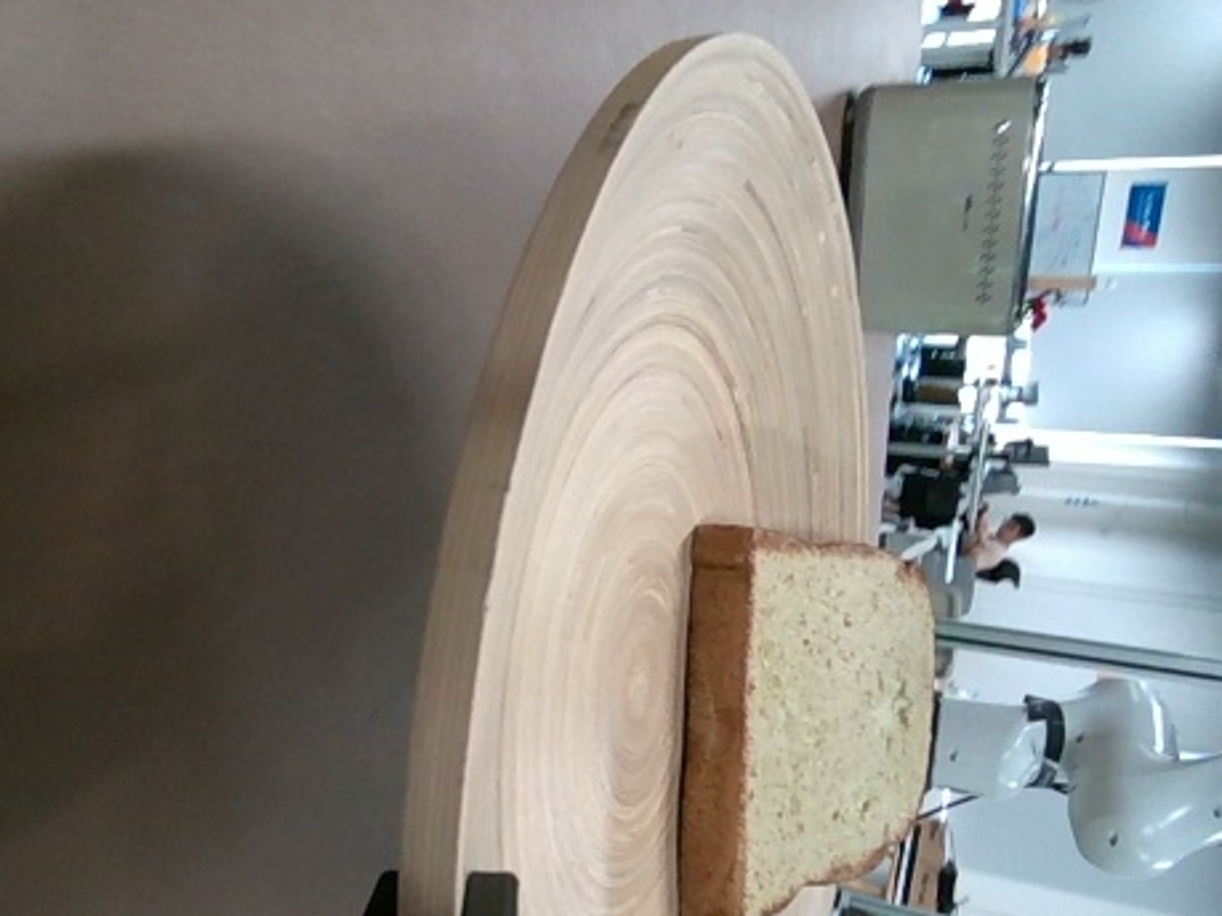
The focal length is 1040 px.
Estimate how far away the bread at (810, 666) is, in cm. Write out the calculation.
Physical span ~ 9.7 cm
Edge pixels: (800, 891), (816, 543)
Span in pixels = sqrt((816 - 800)**2 + (891 - 543)**2) = 348 px
Distance = focal length * physical span / span in pixels = 1040 * 9.7 / 348 = 29.0 cm
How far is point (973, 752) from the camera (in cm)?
111.9
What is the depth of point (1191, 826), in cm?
106.2
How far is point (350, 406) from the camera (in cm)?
30.2
